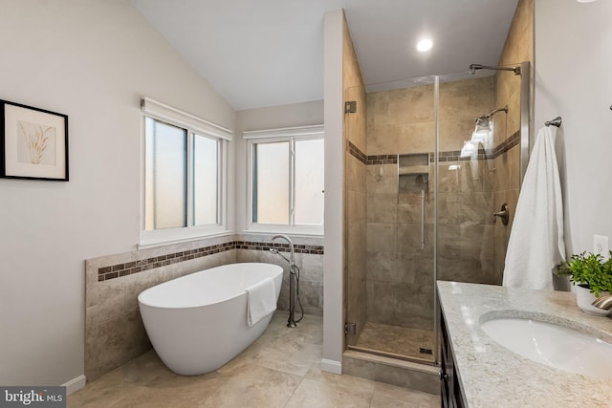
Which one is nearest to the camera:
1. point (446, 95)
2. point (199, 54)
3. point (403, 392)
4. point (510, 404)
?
point (510, 404)

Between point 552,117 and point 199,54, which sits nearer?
point 552,117

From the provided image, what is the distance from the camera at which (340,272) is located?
2090mm

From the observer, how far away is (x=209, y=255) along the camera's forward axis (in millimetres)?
3084

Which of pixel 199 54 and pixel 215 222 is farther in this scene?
pixel 215 222

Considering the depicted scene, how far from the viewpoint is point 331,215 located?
2113mm

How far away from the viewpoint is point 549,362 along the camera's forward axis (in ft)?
2.85

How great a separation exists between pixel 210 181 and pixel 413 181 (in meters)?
2.19

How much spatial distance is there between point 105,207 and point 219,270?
4.06 ft

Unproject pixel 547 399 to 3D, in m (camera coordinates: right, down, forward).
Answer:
(0.45, 0.36, 0.53)

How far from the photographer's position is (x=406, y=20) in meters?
2.17

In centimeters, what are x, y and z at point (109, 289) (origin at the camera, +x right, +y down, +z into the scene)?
(-145, 63, 209)

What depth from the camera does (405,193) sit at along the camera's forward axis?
2.42 meters

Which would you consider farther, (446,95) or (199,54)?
(199,54)

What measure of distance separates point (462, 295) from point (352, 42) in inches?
85.4

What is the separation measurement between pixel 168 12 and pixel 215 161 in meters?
1.48

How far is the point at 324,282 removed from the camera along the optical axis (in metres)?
2.14

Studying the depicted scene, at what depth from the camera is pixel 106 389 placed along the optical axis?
1896mm

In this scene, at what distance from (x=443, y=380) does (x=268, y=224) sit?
2.55 meters

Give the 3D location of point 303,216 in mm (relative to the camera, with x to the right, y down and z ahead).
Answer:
(-28, 144, 3287)

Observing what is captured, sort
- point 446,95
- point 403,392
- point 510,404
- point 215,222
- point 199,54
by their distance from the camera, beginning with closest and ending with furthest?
1. point 510,404
2. point 403,392
3. point 446,95
4. point 199,54
5. point 215,222

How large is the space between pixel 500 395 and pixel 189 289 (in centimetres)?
256

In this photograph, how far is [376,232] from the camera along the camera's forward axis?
8.31 feet
